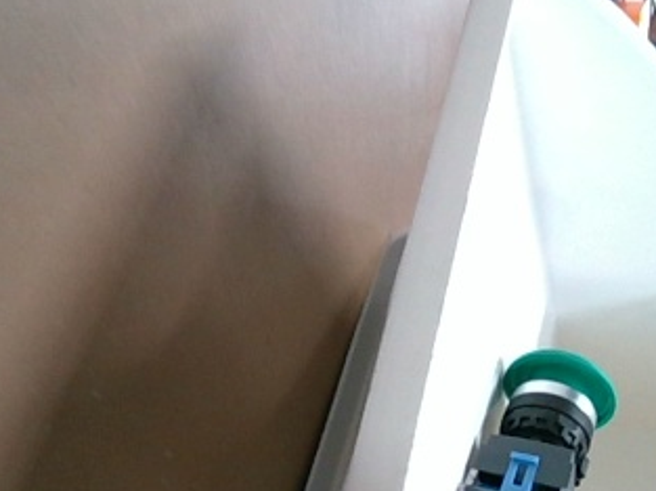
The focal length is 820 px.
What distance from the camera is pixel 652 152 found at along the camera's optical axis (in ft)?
0.868

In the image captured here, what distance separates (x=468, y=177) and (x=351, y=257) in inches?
7.21

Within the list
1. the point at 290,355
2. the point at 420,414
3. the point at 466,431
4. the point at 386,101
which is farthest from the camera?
the point at 386,101

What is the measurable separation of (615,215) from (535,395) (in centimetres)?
8.4

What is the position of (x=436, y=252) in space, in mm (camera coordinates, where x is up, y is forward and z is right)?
(-2, 164, 22)

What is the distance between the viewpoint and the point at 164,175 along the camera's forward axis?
0.231m

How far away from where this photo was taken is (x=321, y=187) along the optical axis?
0.320 metres

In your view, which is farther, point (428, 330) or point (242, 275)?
point (242, 275)

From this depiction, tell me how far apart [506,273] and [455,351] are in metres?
0.053

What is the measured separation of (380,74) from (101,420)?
0.679 feet

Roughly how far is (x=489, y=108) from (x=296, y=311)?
148mm

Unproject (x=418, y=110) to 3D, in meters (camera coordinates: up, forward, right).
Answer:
(0.066, 0.414, 0.046)

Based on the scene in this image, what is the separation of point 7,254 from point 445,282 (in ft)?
0.311

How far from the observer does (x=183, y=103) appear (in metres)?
0.235

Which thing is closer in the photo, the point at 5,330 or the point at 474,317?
the point at 5,330

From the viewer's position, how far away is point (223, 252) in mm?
261

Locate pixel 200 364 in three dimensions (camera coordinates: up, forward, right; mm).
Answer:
(-37, 253, -39)

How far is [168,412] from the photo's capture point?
240 millimetres

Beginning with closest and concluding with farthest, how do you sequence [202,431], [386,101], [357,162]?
1. [202,431]
2. [357,162]
3. [386,101]

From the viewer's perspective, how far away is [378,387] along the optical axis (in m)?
0.154

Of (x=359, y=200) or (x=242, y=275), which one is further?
(x=359, y=200)

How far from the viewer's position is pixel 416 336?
0.509ft

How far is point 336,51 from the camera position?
320mm
